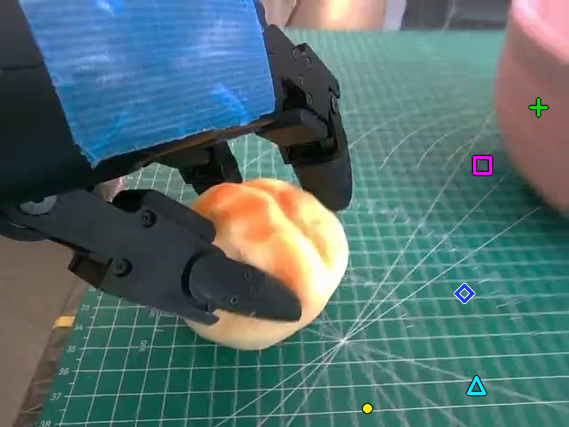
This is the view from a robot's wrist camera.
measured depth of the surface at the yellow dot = 14.0 centimeters
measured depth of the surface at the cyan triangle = 14.8 centimeters
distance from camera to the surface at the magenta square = 24.5 centimeters
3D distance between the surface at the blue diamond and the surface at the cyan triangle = 4.6 centimeters
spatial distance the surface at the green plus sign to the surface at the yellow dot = 15.8 centimeters
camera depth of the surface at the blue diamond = 17.7 centimeters
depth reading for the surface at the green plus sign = 16.5 centimeters
